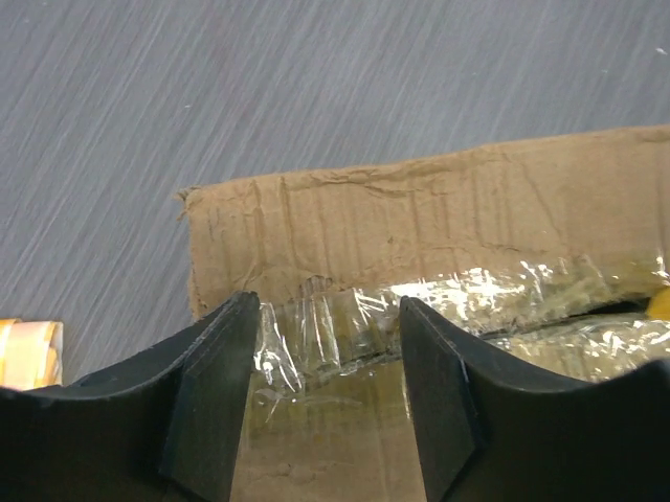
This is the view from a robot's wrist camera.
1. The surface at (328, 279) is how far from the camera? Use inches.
5.9in
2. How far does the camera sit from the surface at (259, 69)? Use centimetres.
34.3cm
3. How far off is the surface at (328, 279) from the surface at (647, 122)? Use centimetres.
35.2cm
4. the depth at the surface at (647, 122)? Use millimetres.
345mm
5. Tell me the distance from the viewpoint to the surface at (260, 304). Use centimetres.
15.1cm
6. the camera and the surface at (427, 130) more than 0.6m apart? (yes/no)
no
